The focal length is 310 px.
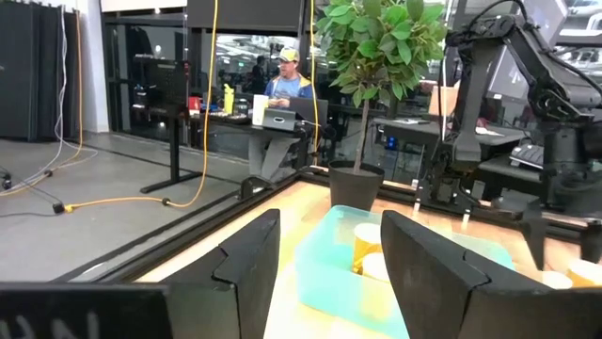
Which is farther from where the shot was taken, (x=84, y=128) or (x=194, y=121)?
(x=84, y=128)

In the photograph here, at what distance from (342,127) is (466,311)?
353.1cm

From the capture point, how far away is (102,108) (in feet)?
15.23

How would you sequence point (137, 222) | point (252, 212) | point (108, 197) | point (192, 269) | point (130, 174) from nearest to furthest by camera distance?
point (192, 269)
point (252, 212)
point (137, 222)
point (108, 197)
point (130, 174)

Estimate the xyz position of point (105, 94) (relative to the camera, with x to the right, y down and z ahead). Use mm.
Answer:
(-3042, -1196, 4636)

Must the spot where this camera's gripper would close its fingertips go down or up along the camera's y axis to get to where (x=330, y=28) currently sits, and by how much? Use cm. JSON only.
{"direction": "up", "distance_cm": 26.7}

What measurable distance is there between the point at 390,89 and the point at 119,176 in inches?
133.10

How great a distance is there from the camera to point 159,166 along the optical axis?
363.0cm

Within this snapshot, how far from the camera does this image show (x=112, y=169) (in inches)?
132.40

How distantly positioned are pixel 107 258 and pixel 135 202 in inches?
34.35

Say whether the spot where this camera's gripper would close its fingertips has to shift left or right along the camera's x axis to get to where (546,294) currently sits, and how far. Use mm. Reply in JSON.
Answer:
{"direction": "right", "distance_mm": 22}

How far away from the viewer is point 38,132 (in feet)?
13.12

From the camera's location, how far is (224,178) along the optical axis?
11.286 ft

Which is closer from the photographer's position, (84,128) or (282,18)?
(282,18)

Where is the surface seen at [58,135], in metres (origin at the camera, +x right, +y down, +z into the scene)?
(-3.378, -0.515, 4.152)

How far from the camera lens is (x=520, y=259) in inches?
20.75

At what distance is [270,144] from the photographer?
2452 millimetres

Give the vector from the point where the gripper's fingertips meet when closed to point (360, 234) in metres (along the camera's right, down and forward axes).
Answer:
(0.068, 0.065, 0.308)

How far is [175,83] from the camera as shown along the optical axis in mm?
2364

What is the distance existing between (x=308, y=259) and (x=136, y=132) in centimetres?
538.7

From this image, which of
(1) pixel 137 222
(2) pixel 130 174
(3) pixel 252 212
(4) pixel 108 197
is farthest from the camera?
(2) pixel 130 174

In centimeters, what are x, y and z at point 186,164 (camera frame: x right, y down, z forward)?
(-143.8, -10.1, 373.4)

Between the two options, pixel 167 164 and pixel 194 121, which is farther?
pixel 167 164

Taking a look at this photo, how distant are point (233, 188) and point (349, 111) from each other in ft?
5.03

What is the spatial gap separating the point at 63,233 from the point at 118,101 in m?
3.40

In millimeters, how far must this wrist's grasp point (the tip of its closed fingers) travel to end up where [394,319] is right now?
263

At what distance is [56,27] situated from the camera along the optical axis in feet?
12.95
